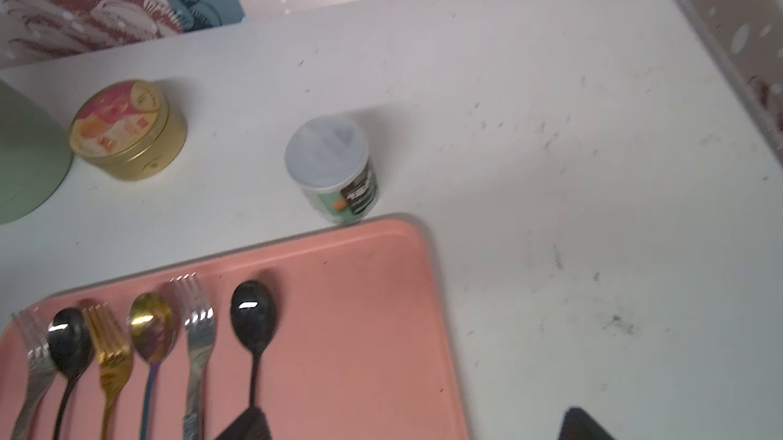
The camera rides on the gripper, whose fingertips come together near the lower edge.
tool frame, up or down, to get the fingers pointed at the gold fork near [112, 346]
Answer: down
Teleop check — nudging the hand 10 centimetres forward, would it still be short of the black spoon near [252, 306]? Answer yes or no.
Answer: yes
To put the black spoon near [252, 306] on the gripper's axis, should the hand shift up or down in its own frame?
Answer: down
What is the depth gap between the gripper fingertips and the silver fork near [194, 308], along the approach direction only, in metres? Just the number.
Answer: 0.191
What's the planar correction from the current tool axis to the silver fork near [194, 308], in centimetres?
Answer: 19.6 left and 12.0 down
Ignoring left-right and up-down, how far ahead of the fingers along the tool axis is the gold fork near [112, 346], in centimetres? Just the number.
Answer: 16.7
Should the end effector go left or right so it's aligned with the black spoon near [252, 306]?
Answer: left
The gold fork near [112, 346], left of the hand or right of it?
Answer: left
